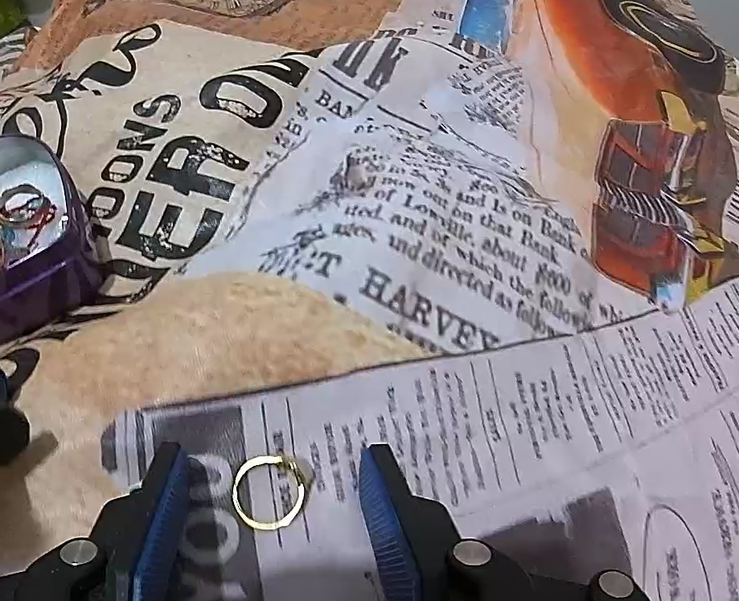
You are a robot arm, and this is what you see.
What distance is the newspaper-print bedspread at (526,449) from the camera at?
143 millimetres.

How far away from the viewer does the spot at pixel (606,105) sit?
367 millimetres.

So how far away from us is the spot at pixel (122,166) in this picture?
206 millimetres.

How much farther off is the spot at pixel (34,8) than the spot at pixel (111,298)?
1029 millimetres.

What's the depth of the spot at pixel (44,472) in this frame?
101 millimetres.

